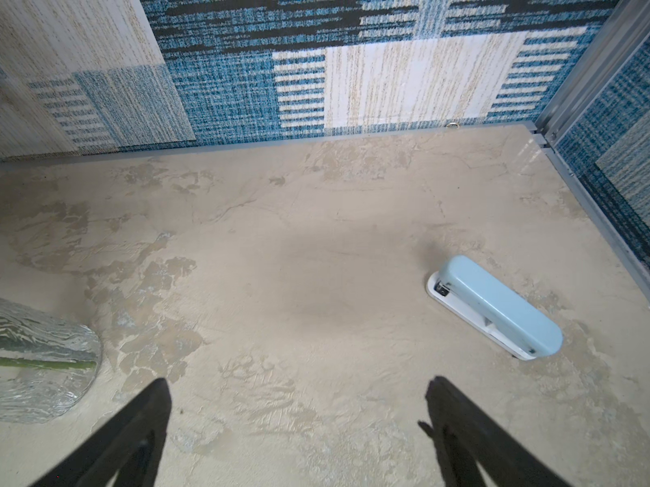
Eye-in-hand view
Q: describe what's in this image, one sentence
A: A light blue and white stapler lies on a mottled beige surface, with a clear glass vessel holding a green stem at the left, blue and white patterned panels behind, and two dark gripper fingers at the bottom edge.
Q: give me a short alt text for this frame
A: Gripper view of a pale blue stapler on a worn beige surface.
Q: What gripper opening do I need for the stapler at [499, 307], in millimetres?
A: 47
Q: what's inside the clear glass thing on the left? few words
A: A green stem
